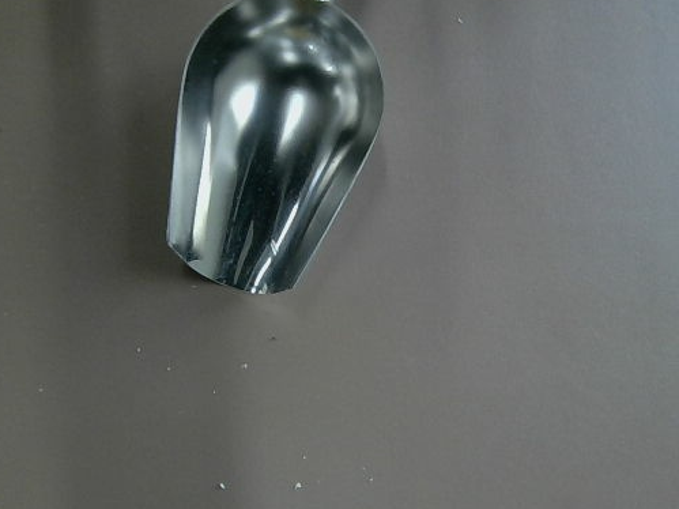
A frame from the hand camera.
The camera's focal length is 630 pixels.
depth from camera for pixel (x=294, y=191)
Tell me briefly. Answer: From where the picture was taken, pixel (x=294, y=191) is about 31.6 cm away.
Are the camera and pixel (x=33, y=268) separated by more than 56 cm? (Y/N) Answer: N
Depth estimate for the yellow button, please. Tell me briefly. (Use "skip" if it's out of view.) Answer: skip
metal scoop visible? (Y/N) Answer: Y
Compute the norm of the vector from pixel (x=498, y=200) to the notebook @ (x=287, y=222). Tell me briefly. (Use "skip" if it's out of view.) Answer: skip
